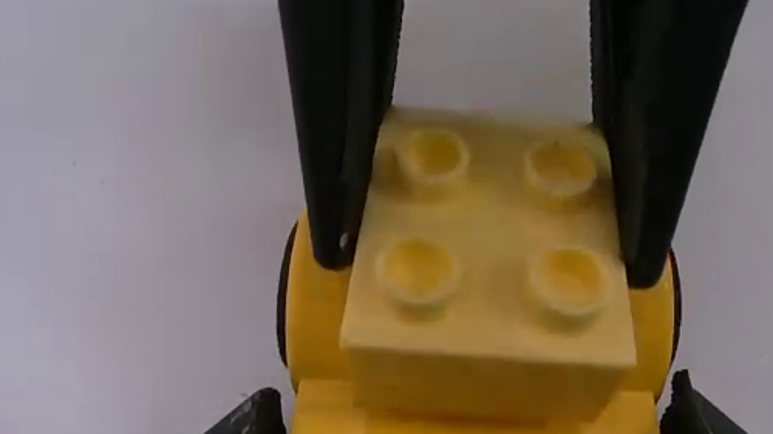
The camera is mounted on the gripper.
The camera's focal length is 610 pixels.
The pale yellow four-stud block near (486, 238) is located 3.6cm from the end effector's fingertips.
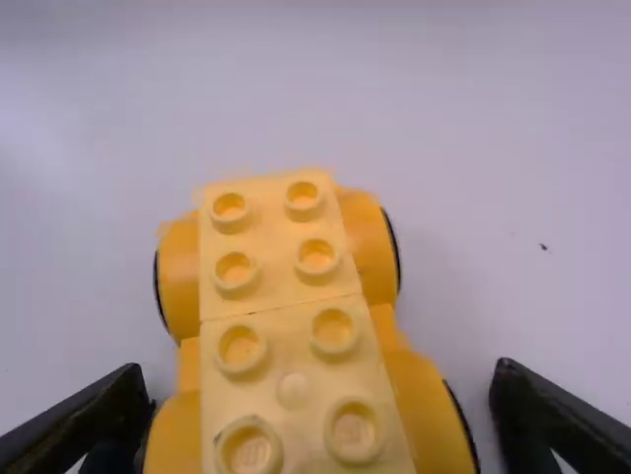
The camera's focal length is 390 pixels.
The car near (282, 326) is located 3.1cm from the end effector's fingertips.
